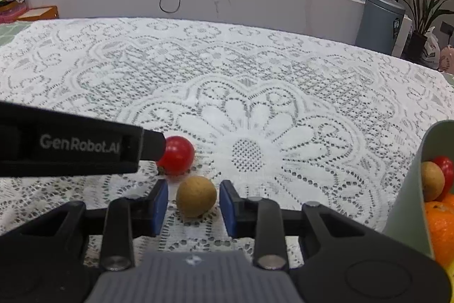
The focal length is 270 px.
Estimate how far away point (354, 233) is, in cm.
6.6
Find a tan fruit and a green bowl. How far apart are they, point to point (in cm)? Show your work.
Tan fruit: at (197, 192), depth ≈ 16.4 cm
Green bowl: at (400, 227), depth ≈ 9.7 cm
Gap across the image ≈ 10.3 cm
Depth gap = 16.4 - 9.7 = 6.7 cm
Distance = √(gap across the image² + depth gap²) = √(10.3² + 6.7²) = 12.3 cm
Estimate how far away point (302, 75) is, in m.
0.32
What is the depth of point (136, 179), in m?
0.20
